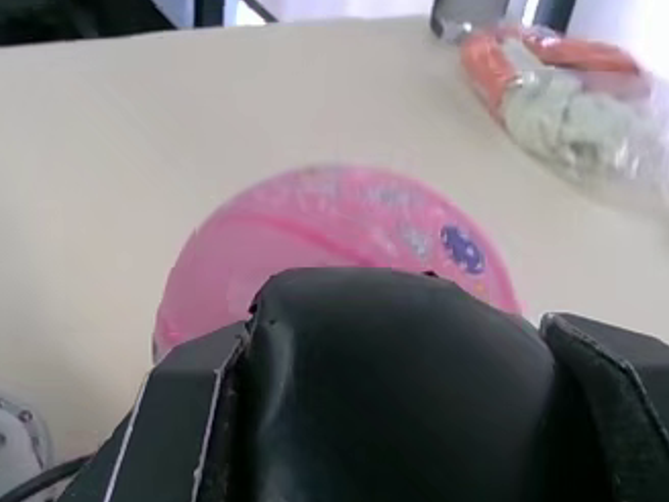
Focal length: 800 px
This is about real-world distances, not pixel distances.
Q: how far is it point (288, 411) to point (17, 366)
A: around 44.0 cm
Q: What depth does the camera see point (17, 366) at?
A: around 46.9 cm
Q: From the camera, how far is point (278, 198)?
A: around 35.9 cm
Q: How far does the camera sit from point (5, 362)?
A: around 47.1 cm
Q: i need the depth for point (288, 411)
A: around 7.4 cm
